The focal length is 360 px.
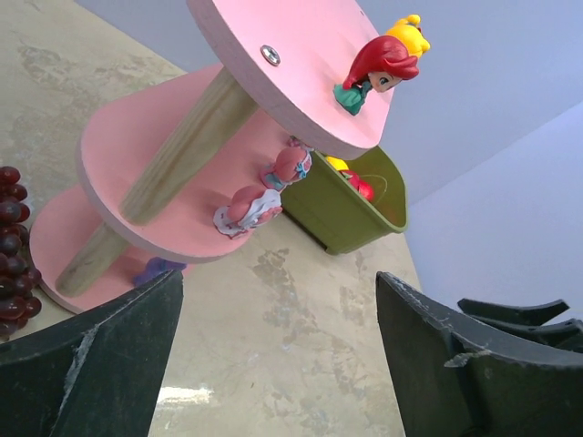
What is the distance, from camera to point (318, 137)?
207 mm

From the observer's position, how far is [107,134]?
29.9 cm

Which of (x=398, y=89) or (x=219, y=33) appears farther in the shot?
(x=398, y=89)

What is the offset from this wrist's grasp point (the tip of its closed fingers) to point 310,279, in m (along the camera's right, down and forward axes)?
(0.034, 0.090, 0.559)

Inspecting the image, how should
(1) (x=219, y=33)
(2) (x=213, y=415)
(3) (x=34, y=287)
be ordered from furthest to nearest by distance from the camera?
(2) (x=213, y=415) → (3) (x=34, y=287) → (1) (x=219, y=33)

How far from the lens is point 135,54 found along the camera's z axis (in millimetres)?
676

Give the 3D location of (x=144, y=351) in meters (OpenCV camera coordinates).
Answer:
(-0.047, 0.040, 0.109)

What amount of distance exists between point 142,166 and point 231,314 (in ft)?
0.983

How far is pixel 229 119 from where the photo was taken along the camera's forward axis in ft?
0.677

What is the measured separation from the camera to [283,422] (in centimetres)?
50.5

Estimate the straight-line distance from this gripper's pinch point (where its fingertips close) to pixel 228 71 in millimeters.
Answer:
117

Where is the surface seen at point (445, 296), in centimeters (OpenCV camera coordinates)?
(43.4, 21.9, 103.2)

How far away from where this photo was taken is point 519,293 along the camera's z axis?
0.895m

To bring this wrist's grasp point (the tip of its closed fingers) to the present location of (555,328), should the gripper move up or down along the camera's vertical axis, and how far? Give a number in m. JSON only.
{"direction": "down", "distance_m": 0.082}

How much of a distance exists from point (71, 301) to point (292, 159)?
0.914ft

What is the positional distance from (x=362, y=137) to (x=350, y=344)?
0.546 meters

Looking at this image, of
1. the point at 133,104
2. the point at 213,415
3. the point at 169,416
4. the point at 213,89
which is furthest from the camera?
the point at 213,415

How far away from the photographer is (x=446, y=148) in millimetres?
1052

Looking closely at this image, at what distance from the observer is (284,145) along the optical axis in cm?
49.9

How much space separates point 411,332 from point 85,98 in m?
0.610

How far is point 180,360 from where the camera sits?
447 millimetres

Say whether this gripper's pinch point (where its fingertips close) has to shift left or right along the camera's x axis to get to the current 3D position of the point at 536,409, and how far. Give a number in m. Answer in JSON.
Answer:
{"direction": "right", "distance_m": 0.045}

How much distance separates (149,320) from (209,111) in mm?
131

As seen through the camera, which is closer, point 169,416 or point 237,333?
point 169,416

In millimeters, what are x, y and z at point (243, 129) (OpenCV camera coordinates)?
(-68, -116, 448)

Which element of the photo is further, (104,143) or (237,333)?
(237,333)

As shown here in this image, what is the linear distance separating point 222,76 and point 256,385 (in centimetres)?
44.3
